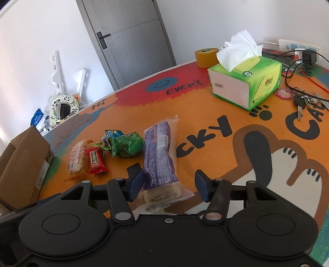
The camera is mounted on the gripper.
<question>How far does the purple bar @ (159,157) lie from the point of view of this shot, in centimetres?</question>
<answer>15 centimetres</answer>
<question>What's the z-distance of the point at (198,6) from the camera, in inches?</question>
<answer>31 inches</answer>
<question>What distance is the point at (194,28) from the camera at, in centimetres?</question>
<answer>103 centimetres</answer>
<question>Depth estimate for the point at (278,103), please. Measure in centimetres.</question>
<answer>22 centimetres</answer>
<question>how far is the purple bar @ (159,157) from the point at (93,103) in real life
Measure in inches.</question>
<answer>18 inches</answer>
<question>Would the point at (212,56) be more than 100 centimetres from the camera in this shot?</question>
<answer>No</answer>
